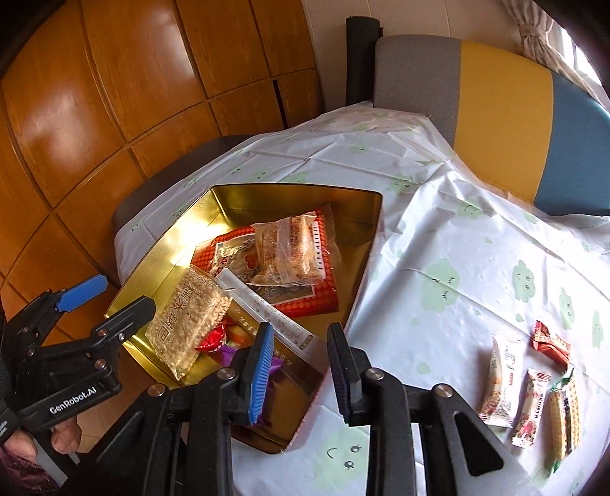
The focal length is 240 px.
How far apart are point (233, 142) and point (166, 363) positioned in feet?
2.38

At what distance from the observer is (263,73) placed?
0.85 metres

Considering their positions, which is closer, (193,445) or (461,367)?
(193,445)

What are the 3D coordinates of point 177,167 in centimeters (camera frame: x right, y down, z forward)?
(-42.2, -34.3, 67.9)

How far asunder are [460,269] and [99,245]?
41.70 inches

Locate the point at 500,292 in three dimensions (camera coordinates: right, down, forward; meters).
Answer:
(0.226, 0.029, 0.191)

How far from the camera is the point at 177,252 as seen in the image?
323mm

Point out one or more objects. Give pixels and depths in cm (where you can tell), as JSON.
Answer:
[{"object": "red sweet", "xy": [551, 342]}, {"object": "clouded tablecloth", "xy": [476, 244], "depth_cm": 23.5}, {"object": "slim pink-and-white stick", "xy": [531, 407]}, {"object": "yellow biscuit pack", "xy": [566, 411]}, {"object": "red candy", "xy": [212, 338], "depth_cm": 20.6}, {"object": "white bar", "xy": [501, 376]}]

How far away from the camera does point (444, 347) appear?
0.18 meters

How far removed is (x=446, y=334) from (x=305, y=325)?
0.14m

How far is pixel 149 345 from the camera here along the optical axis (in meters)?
0.24

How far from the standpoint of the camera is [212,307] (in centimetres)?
21.5

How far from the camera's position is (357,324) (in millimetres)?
213

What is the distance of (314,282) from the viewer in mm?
218

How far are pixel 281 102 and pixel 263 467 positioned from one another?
135.3 centimetres

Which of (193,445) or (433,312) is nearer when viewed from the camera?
(193,445)

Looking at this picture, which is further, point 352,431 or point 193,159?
point 193,159

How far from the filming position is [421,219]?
0.924ft
